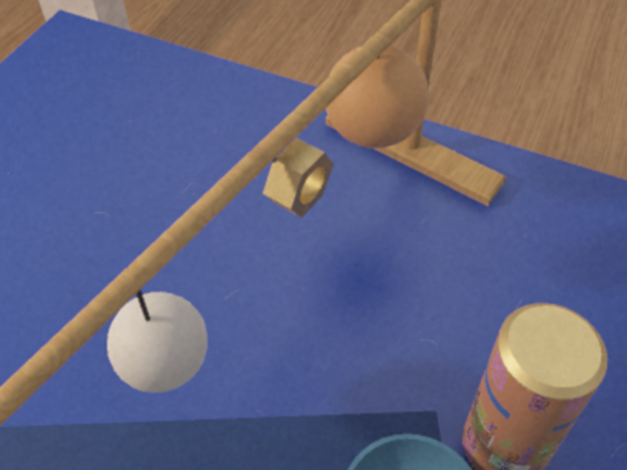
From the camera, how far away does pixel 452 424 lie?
49.0 centimetres

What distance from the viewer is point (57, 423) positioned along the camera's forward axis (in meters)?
0.492

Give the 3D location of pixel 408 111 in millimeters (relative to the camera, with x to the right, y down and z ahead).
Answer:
(62, -81, 477)

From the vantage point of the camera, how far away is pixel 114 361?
397mm

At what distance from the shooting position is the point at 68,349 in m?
0.334

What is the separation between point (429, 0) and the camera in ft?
1.596

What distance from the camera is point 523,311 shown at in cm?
38.6

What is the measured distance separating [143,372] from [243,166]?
0.120 metres

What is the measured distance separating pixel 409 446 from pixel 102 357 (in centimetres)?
21.9

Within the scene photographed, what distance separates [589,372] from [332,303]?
21.7 centimetres

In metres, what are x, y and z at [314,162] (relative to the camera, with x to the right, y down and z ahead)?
(0.000, -0.042, 0.421)

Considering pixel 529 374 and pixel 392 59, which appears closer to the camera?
pixel 529 374

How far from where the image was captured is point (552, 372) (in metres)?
0.365

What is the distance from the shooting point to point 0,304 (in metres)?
0.546

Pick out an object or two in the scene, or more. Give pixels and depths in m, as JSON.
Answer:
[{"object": "ball", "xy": [381, 102], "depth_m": 0.470}, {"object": "can", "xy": [532, 392], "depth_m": 0.365}]

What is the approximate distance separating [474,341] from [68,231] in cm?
32.3
